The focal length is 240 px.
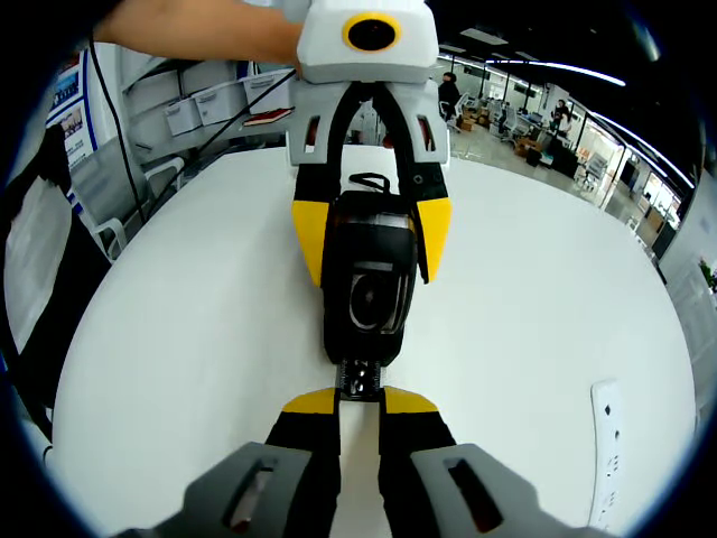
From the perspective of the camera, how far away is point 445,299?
178mm

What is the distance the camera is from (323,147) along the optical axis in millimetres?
115

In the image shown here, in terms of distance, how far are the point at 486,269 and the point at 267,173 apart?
0.338 metres

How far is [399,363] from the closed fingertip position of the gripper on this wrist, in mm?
28

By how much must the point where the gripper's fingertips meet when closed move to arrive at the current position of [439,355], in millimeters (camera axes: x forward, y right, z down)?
(22, 48, -9)

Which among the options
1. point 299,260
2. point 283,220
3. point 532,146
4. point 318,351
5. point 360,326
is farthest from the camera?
point 532,146

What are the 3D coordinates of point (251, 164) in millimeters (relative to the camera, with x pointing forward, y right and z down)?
(366, -203, -208)

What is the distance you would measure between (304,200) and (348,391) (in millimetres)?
106

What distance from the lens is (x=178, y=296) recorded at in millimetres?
169

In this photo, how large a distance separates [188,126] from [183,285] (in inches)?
60.38

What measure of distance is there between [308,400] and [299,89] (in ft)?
0.563

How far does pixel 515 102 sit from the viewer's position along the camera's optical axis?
3.510 meters

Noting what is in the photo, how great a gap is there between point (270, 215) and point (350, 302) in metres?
0.195

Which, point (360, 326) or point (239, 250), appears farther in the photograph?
point (239, 250)

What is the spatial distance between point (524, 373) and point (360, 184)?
28.5 cm

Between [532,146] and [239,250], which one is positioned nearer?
[239,250]

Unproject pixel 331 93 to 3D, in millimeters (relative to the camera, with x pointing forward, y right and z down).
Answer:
(108, -18, -109)

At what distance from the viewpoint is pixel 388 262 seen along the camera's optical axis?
0.098 metres

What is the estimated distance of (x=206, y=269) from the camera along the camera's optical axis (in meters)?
0.192

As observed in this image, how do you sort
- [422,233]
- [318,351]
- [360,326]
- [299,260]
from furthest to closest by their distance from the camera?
[299,260]
[318,351]
[422,233]
[360,326]

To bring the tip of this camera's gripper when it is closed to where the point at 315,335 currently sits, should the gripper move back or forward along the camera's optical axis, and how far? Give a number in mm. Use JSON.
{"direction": "forward", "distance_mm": 30}

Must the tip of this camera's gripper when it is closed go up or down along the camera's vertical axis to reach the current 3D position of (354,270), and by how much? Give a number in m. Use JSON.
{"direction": "up", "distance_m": 0.064}

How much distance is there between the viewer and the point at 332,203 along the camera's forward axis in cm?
12.2

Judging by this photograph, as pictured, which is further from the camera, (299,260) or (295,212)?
(299,260)

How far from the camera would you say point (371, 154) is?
38.7 cm

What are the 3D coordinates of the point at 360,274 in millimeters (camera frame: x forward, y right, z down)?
(99, -1, -1)

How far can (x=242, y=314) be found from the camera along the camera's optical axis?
163 mm
